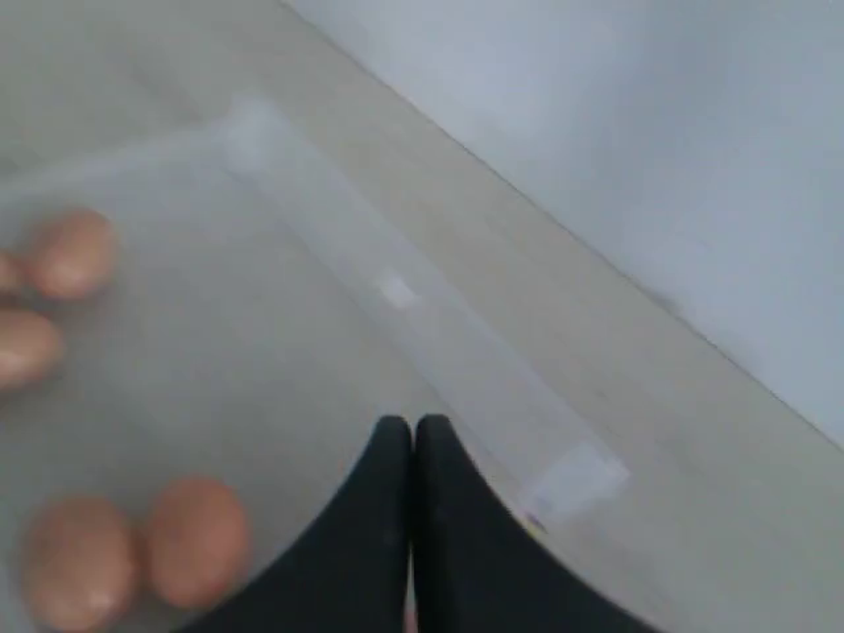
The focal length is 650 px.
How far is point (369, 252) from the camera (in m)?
0.417
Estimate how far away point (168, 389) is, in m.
0.358
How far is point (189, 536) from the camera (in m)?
0.273
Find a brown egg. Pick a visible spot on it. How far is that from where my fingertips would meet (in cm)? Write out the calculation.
Where the fingertips would meet: at (416, 463), depth ~ 12.0 cm
Brown egg: at (71, 260), depth ~ 35.7 cm
Ahead = object depth - fingertip depth = 35.7 - 12.0 = 23.7 cm
Right of the fingertips ~ -18.9 cm
Down from the fingertips ~ -4.8 cm
Distance = sqrt(ahead**2 + right**2 + down**2) = sqrt(23.7**2 + (-18.9)**2 + (-4.8)**2) = 30.7 cm
